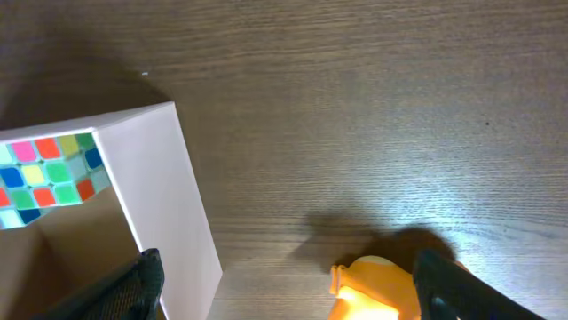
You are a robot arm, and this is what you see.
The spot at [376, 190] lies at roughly 26.7 centimeters from the camera.
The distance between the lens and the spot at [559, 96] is 23.1 centimeters.
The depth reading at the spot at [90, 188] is 23.3 centimeters.
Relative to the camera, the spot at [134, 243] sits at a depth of 30.2 centimeters.
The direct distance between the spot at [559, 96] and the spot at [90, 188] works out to 38.7 centimeters.
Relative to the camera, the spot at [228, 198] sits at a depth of 27.9 centimeters.
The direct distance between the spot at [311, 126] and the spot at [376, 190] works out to 8.6 centimeters.
